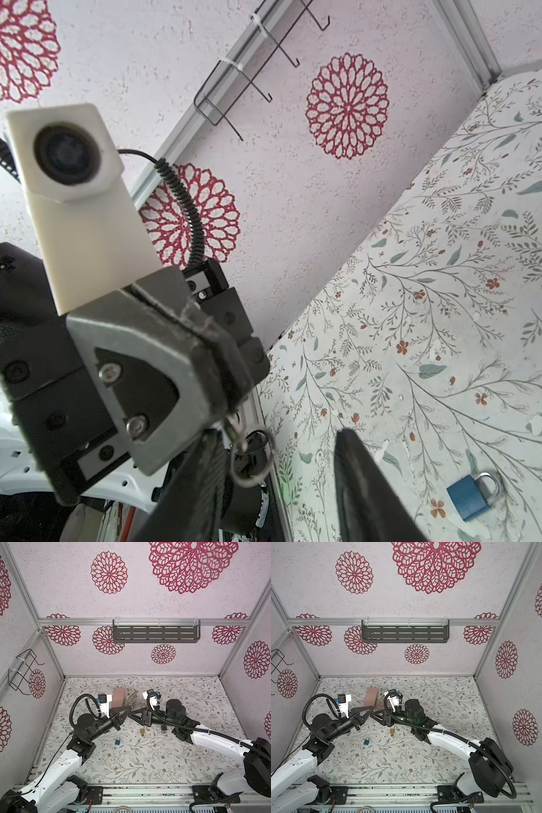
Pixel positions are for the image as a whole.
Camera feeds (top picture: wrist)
Q: distance left right from fingers to the blue padlock located at (470,496) (mm)? No need to be exact.
A: Close to 164 mm right.
Q: How far does the TCP still need to travel forward to reach the level of the blue padlock located at (470,496) (mm)? No need to be exact.
A: 90 mm more.
Q: Which direction, up or down in its own view, must the hand go to point right at the blue padlock located at (470,496)?
A: Move the hand down.
